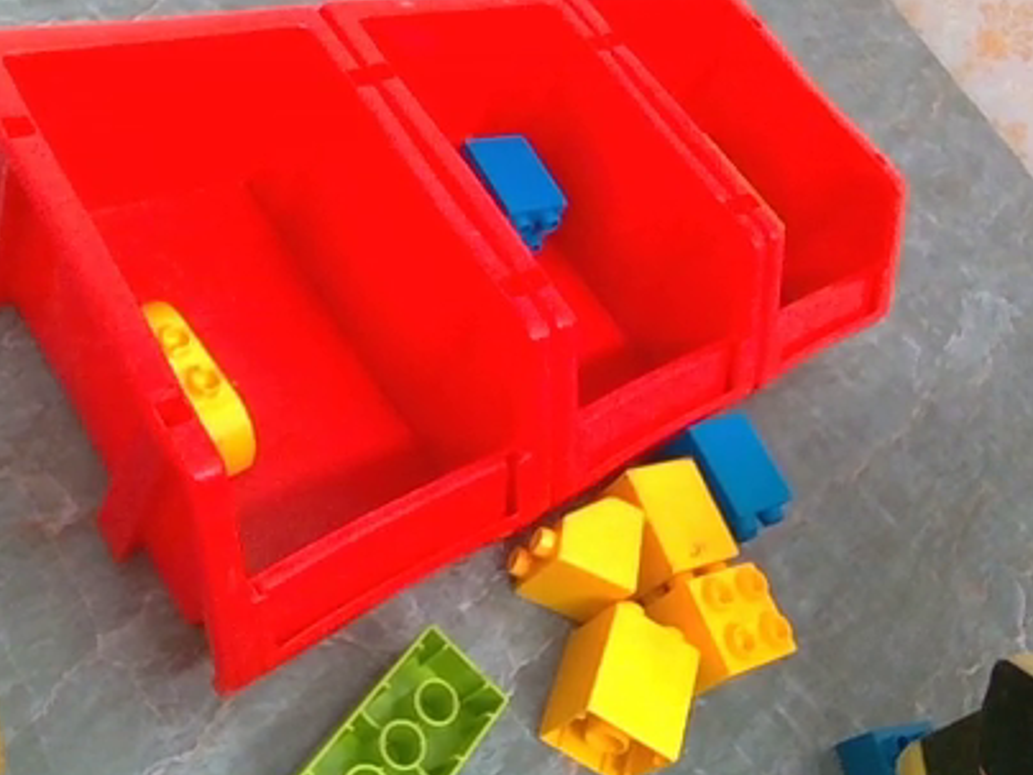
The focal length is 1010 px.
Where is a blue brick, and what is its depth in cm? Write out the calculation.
Location: (522, 190)
Endpoints: (487, 136), (554, 230)
Apparent size = sqrt((554 - 487)**2 + (230 - 136)**2) = 115 px
Physical size ~ 4.7 cm
Depth = focal length * physical size / apparent size = 1010 * 4.7 / 115 = 41.3 cm
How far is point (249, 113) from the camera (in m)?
0.344
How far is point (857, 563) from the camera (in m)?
0.416
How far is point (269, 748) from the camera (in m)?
0.274
